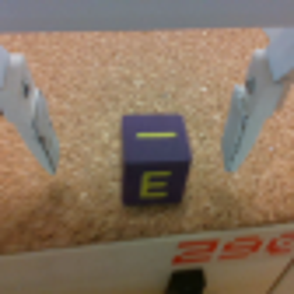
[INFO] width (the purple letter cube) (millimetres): 33
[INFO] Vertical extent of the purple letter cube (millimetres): 37
